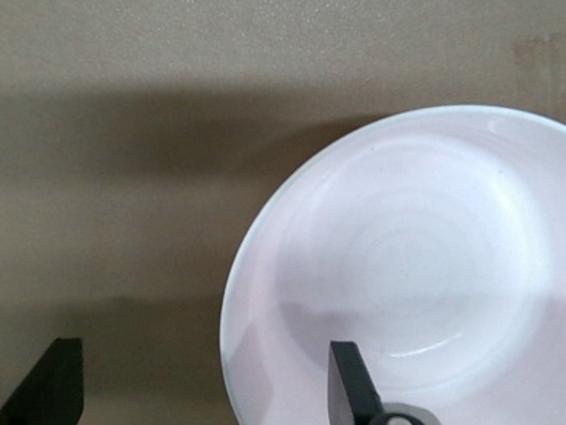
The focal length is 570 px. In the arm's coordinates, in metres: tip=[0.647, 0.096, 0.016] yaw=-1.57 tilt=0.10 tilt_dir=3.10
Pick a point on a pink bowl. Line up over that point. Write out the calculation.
Pink bowl: at (470, 273)
Spot straight below the gripper: (210, 321)
Error right in the picture ≈ 0.084 m
Error up in the picture ≈ 0.017 m
Picture right, in the arm's axes = (cos(yaw), sin(yaw)) = (cos(-1.57), sin(-1.57)) = (0.001, -1.000)
Picture up, in the arm's axes = (-sin(yaw), cos(yaw)) = (1.000, 0.001)
Move = error right × picture right + error up × picture up = 0.084 × (0.001, -1.000) + 0.017 × (1.000, 0.001) = (0.017, -0.084) m
Goal = tip + move = (0.647, 0.096) + (0.017, -0.084) = (0.664, 0.012) m
Length of the move = √(0.017² + (-0.084)²) = 0.086 m
Lined up to begin with (within 0.02 m)? 0.086 ≥ 0.02, so no
